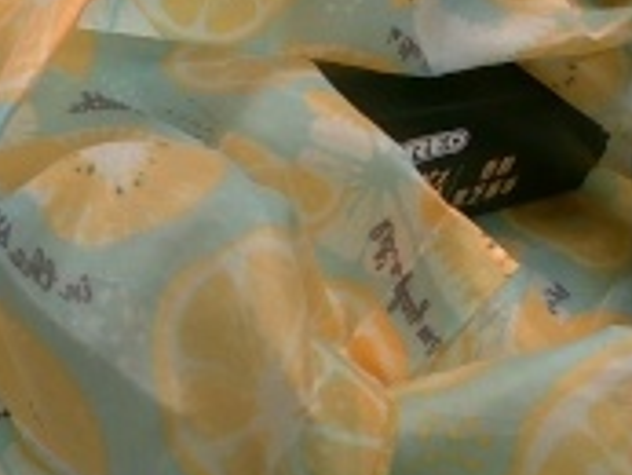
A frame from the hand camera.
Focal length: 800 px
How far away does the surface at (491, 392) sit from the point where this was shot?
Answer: 0.116 m.
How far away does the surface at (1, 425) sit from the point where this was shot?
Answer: 0.160 m.
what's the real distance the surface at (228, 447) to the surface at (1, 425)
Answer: 0.078 m.
